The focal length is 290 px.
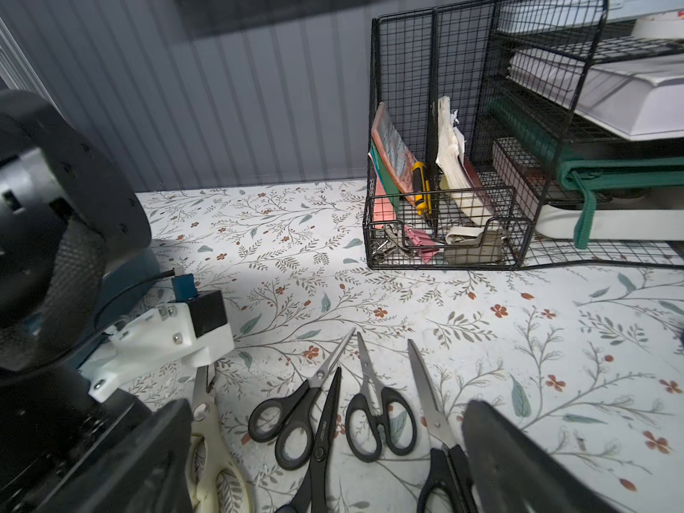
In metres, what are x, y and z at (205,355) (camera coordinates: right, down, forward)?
(-0.095, 0.064, 0.196)

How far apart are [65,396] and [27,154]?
108 millimetres

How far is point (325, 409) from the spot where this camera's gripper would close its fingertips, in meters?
0.19

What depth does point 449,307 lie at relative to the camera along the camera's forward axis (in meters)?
0.34

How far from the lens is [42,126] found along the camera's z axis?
0.10m

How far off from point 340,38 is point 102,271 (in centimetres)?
53.6

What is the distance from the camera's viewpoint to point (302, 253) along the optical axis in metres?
0.45

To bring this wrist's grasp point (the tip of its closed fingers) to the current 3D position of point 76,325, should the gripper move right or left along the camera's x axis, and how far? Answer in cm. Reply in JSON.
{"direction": "left", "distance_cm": 10.4}

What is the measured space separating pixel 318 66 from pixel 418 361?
503mm

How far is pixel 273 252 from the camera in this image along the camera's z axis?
462 millimetres

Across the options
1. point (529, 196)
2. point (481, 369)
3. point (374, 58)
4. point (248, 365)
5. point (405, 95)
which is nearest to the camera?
point (481, 369)

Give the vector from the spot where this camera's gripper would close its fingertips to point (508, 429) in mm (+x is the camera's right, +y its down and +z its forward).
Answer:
(48, -5, -16)

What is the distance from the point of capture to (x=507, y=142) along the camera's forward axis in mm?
500

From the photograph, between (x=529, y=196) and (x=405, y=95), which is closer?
(x=529, y=196)

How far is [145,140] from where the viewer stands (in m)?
0.68

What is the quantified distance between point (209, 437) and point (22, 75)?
868 mm

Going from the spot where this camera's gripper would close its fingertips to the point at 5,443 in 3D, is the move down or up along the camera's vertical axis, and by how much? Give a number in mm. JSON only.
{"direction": "down", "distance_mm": 23}

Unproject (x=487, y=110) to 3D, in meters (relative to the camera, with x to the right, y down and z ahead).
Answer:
(0.266, -0.250, 0.533)

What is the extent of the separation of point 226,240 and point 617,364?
0.53 m

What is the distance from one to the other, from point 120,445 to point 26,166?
0.312 ft

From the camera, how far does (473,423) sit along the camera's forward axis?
9.6 cm

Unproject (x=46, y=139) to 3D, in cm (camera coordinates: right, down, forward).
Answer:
(-11.0, -4.1, 10.1)

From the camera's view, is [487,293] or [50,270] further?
[487,293]

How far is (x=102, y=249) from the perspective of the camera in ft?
0.35

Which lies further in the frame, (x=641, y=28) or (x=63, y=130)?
(x=641, y=28)

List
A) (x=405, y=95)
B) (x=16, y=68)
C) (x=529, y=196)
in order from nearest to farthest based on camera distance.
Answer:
(x=529, y=196) → (x=405, y=95) → (x=16, y=68)

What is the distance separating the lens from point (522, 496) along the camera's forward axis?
77 millimetres
